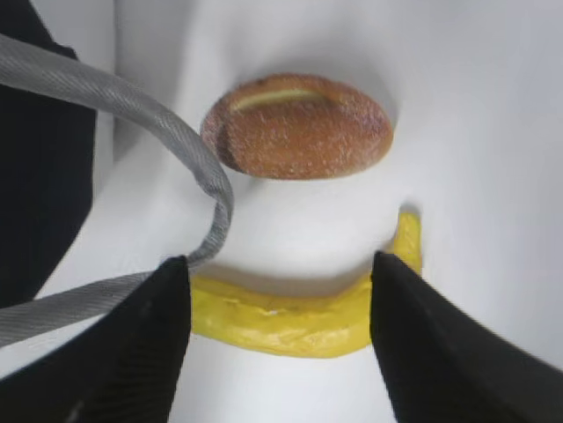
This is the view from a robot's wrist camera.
Is the bread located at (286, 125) narrower than 1 inch or not? Reply YES or NO.
Answer: NO.
Answer down or up: on screen, which way is the bread from the banana?
Answer: Up.
